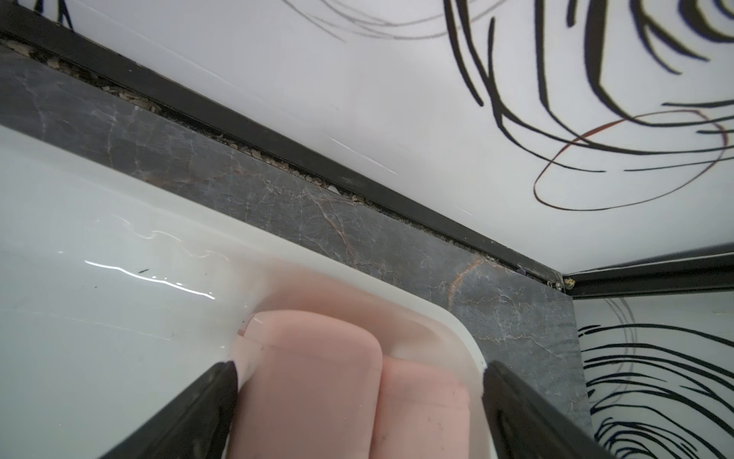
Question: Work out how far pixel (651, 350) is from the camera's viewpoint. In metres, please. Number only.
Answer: 0.326

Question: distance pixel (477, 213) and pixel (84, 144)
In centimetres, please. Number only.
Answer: 32.7

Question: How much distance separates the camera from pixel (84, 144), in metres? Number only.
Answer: 0.144

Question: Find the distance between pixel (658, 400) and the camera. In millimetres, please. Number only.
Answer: 309

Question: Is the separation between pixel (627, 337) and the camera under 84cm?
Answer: Yes.

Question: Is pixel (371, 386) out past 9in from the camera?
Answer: No.

